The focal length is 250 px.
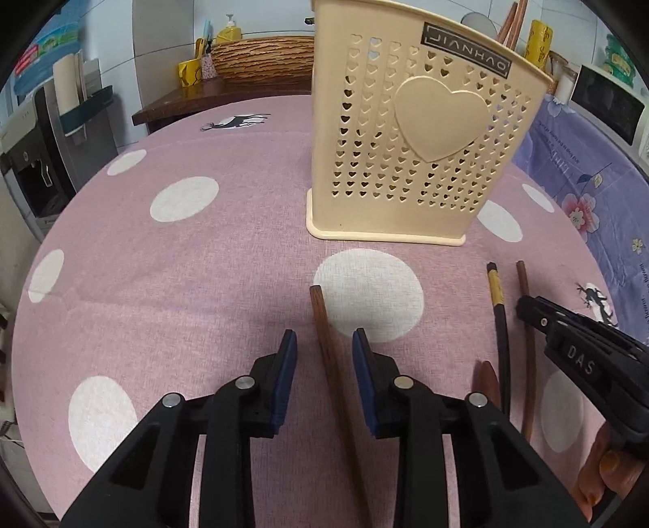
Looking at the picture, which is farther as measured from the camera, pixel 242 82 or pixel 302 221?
pixel 242 82

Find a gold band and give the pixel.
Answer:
[497, 293]

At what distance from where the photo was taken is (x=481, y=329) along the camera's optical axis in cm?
13.9

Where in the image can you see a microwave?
(609, 110)

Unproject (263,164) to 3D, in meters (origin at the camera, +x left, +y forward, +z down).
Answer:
(0.064, 0.233, -0.111)

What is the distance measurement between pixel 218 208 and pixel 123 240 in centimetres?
9.4

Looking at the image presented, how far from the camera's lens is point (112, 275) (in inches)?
5.57

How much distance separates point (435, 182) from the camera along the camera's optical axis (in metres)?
0.136

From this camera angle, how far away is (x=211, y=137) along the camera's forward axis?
0.278 meters

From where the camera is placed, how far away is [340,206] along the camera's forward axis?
0.512ft

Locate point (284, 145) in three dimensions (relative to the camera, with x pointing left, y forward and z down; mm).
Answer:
(47, 263, -149)

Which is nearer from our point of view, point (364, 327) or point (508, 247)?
point (364, 327)

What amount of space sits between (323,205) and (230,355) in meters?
0.106

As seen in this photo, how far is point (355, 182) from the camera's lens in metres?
0.140

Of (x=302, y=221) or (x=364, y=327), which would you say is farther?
(x=302, y=221)

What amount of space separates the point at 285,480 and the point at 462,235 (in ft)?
0.671

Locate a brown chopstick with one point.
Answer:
(323,313)

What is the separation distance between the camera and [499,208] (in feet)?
0.757

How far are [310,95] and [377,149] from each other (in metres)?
0.437

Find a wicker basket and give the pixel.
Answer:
(260, 57)

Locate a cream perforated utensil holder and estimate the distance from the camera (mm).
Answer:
(406,163), 127 mm

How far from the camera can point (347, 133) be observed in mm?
112

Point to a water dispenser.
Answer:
(37, 154)
